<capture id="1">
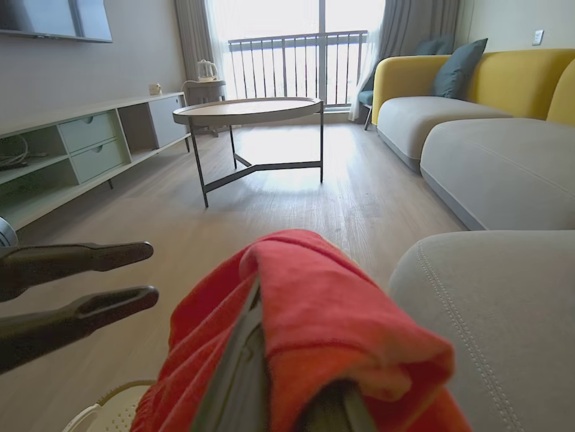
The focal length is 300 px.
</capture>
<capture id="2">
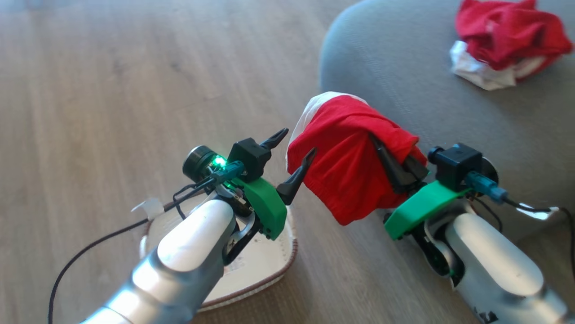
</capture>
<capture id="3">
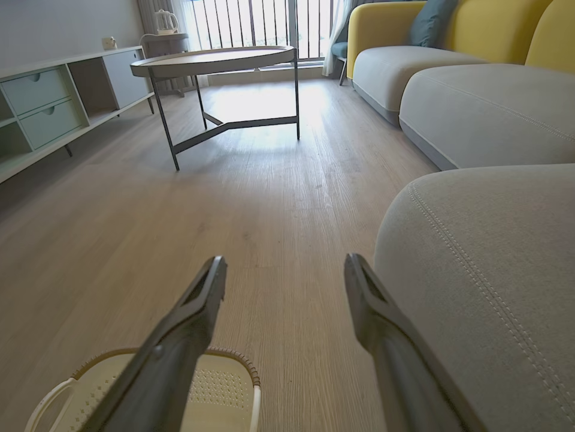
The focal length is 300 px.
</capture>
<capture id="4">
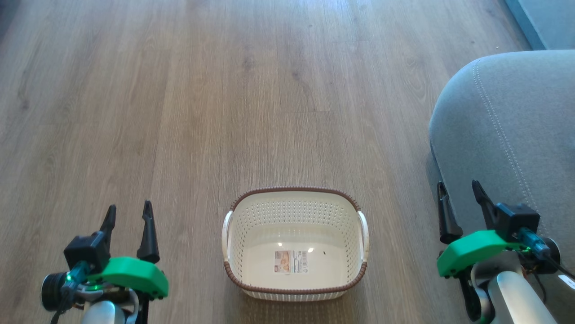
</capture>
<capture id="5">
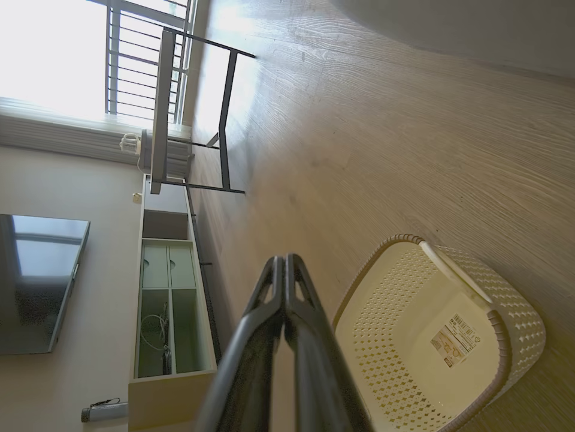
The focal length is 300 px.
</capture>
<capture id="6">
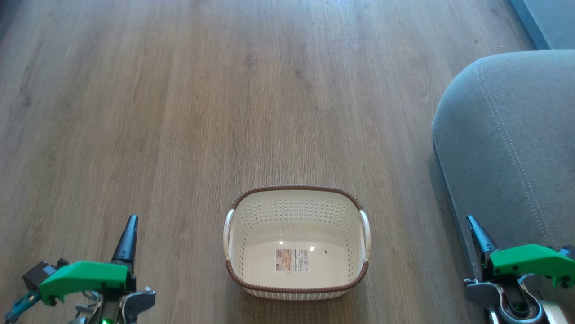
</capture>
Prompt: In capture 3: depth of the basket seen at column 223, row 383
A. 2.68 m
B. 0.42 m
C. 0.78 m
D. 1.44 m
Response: B. 0.42 m

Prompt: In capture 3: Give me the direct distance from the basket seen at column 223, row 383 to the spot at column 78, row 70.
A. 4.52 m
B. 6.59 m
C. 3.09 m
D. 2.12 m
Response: D. 2.12 m

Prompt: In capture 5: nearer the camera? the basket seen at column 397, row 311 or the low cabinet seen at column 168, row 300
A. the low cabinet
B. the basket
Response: B. the basket

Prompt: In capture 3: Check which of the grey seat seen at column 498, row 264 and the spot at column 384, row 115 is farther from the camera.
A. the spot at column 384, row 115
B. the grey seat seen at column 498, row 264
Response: A. the spot at column 384, row 115

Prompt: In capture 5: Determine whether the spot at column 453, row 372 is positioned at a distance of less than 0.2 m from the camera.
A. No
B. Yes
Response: A. No

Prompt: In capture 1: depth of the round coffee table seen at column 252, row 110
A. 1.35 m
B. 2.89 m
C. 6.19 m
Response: A. 1.35 m

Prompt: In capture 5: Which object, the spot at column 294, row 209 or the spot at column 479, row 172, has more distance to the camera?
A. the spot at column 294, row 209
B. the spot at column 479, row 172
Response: A. the spot at column 294, row 209

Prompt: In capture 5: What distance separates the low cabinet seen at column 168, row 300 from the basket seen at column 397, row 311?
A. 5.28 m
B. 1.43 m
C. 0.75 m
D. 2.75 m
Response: B. 1.43 m

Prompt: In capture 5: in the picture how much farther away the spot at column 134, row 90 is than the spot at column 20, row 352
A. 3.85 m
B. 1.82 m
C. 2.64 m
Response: B. 1.82 m

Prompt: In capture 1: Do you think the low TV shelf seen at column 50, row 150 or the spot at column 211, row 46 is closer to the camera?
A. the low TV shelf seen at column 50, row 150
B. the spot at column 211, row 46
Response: A. the low TV shelf seen at column 50, row 150

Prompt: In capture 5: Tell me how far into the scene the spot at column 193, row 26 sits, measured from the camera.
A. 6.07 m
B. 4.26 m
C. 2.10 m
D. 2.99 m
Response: D. 2.99 m

